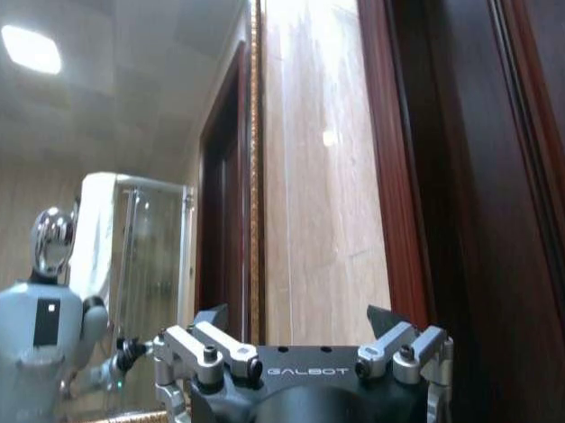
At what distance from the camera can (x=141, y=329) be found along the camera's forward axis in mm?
2411

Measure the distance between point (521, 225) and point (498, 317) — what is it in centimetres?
11.1

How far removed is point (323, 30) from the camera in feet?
2.86

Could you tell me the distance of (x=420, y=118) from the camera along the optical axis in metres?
0.55

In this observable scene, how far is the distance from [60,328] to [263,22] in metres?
1.14

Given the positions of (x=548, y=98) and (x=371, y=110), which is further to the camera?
(x=371, y=110)

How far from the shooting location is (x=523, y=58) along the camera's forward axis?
1.543 ft

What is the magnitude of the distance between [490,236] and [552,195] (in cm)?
8.9

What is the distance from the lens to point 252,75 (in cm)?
95.3

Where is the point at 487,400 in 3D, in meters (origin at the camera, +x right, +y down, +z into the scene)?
(0.314, 0.218, 0.445)

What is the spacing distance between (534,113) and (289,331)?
24.94 inches

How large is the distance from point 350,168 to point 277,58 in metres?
0.51

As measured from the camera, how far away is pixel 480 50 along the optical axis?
530 mm

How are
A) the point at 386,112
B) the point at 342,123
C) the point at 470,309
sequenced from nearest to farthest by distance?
the point at 470,309 → the point at 386,112 → the point at 342,123

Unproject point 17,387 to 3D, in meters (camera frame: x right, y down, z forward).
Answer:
(-0.901, 0.451, 0.994)

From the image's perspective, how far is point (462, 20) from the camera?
1.870 ft

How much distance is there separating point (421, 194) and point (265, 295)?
0.46 meters

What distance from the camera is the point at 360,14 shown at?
26.56 inches

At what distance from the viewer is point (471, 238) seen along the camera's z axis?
1.648 ft

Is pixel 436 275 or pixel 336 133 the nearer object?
pixel 436 275

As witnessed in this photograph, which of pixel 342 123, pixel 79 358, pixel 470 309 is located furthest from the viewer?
pixel 79 358

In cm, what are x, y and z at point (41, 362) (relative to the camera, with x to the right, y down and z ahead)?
(-85.7, 40.2, 103.5)

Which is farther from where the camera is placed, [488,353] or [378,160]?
[378,160]
